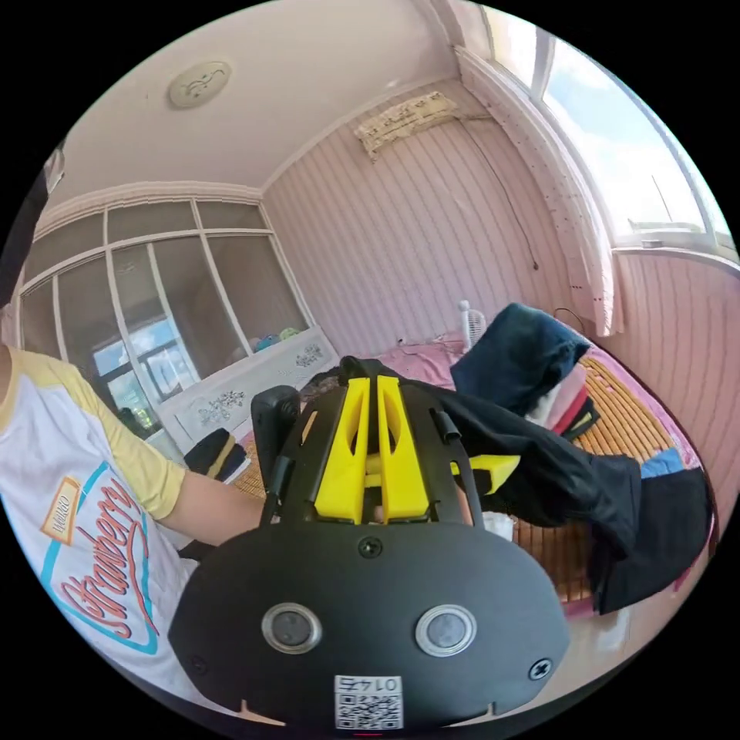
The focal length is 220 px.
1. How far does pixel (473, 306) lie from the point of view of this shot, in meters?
~1.89 m
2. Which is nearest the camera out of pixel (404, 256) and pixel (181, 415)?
pixel (181, 415)
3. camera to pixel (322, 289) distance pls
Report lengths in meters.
~2.48 m
